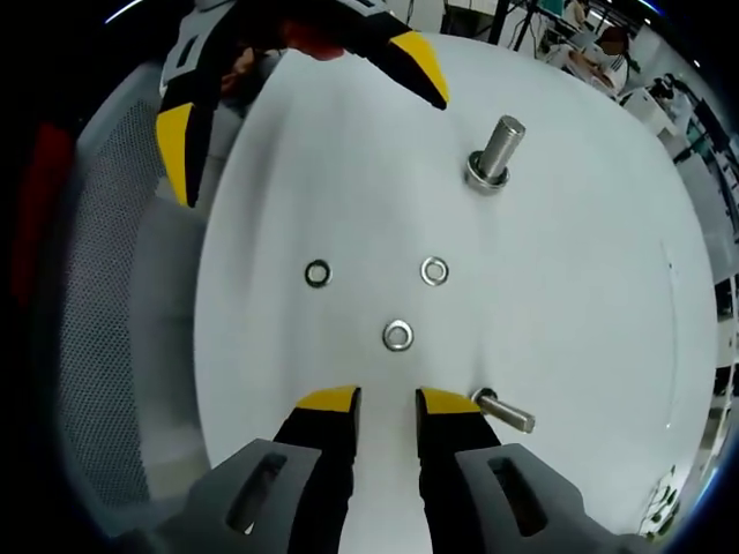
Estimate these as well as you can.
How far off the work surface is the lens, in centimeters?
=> 15.6 centimeters.
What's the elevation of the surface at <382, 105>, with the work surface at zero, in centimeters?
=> 0.0 centimeters.
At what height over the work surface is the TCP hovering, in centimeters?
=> 2.0 centimeters.
